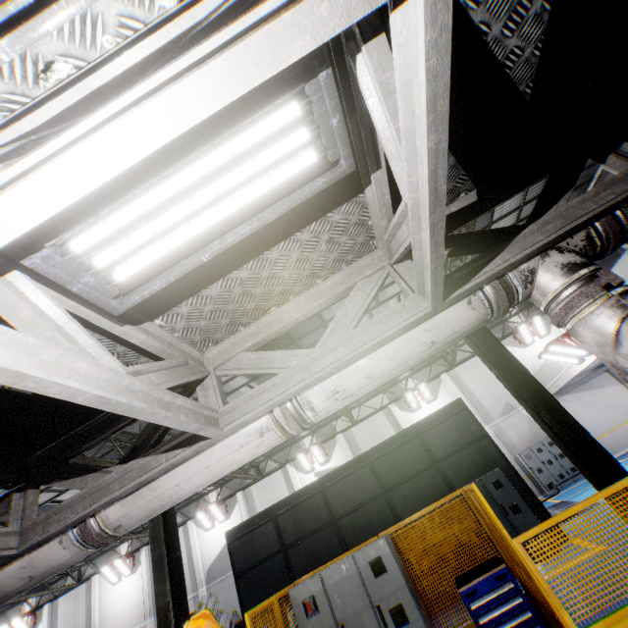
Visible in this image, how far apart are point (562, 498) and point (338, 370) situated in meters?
17.4

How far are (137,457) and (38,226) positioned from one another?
2.10 meters

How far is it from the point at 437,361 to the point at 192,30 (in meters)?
22.9

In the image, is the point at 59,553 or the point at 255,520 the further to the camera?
the point at 255,520

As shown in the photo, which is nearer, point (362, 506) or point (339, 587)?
point (339, 587)

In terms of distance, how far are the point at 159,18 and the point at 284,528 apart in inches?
520

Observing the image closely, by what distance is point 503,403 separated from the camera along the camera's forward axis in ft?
63.2

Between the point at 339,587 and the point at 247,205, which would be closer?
the point at 247,205

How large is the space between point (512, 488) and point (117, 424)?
10.6 m

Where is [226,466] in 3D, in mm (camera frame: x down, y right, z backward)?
(1297, -747, -2670)

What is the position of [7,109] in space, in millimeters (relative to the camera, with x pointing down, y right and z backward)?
(-844, -1266, -1296)

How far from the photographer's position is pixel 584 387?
18.4 meters

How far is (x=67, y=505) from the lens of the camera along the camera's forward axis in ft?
8.76

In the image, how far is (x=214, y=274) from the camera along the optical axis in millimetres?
2348

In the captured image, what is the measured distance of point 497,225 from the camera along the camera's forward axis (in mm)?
12688

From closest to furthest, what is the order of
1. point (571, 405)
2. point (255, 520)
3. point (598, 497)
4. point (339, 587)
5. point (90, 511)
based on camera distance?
1. point (90, 511)
2. point (598, 497)
3. point (339, 587)
4. point (255, 520)
5. point (571, 405)

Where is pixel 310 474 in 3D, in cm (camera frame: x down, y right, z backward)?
(1067, -23, -2089)

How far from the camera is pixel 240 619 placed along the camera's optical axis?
7.63 ft

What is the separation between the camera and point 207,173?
4.91 ft

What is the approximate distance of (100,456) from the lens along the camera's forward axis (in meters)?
13.1

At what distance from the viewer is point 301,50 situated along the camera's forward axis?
34.8 inches

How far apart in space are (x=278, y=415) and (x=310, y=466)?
20.4m

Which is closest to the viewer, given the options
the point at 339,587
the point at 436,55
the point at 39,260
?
the point at 436,55
